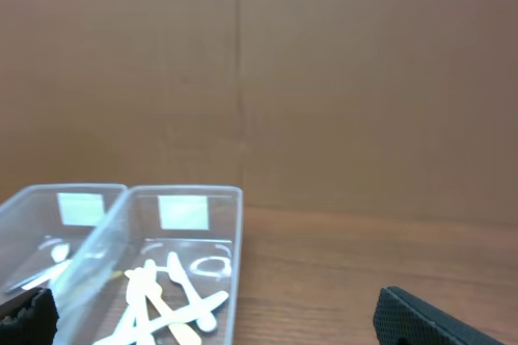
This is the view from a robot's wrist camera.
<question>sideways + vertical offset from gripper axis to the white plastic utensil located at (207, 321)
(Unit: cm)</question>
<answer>0.7 to the left, 25.4 down</answer>
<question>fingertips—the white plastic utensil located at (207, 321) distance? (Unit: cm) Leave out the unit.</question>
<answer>34.0</answer>
